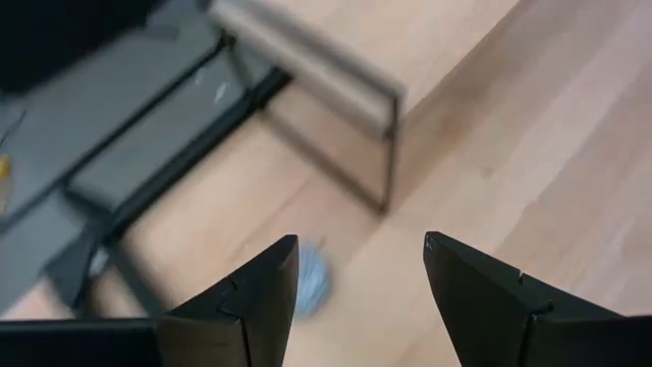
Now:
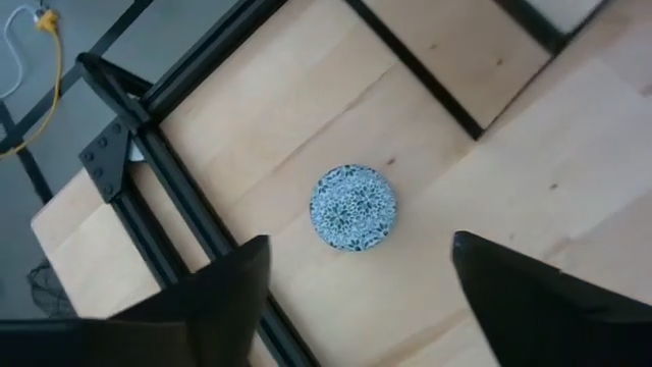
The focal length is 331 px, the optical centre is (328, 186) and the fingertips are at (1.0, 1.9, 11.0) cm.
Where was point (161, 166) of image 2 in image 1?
[122, 267]
